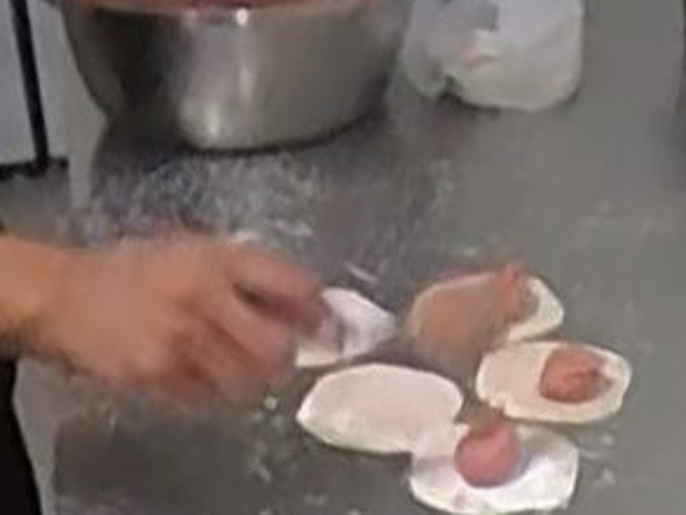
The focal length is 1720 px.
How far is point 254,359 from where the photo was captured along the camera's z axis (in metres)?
0.811

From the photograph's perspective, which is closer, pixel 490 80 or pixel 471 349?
pixel 471 349

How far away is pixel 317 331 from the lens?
83.6 cm

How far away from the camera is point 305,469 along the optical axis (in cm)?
87.8

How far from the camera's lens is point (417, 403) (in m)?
0.921

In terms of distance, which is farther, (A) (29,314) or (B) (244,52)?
(B) (244,52)

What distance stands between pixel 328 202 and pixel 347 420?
0.300 meters

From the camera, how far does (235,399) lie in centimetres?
82.0

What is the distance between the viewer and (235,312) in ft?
2.617

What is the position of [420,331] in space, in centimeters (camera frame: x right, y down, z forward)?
(4.6, 4.3, 101.4)

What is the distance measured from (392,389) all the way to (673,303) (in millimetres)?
210

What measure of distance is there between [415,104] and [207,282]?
2.075 ft

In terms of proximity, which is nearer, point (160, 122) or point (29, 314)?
point (29, 314)

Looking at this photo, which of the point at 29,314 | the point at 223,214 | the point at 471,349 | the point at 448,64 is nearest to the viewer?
the point at 29,314

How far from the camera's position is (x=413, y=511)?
2.754 ft

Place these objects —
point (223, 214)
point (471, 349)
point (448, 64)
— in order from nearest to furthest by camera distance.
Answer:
point (471, 349) < point (223, 214) < point (448, 64)

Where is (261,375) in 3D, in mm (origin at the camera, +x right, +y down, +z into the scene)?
(-38, 56, 813)

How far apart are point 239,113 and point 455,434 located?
1.690 ft

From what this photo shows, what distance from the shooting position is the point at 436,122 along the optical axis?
4.464ft

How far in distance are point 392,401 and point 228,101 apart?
463mm

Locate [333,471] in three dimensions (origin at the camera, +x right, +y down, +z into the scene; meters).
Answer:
(-0.005, 0.109, 0.877)

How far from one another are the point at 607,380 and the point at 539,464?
0.085 m

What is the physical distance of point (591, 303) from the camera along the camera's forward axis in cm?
109.6
